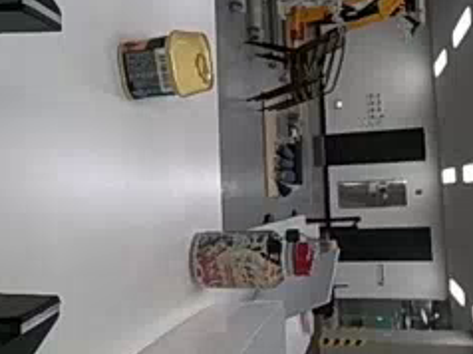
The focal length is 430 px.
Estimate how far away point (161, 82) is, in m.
0.359
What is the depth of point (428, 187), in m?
9.405
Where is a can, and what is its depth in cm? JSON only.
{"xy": [163, 62], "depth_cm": 35.2}
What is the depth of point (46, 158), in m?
0.274
